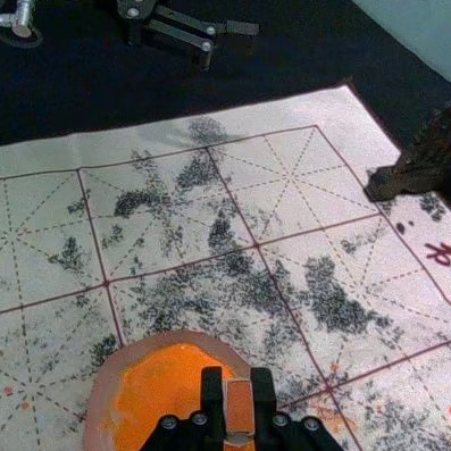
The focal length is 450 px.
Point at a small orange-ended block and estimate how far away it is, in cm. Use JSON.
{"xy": [239, 391], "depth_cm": 15.7}
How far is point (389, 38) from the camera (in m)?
0.466
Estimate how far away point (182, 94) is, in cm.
38.4
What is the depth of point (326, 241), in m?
0.300
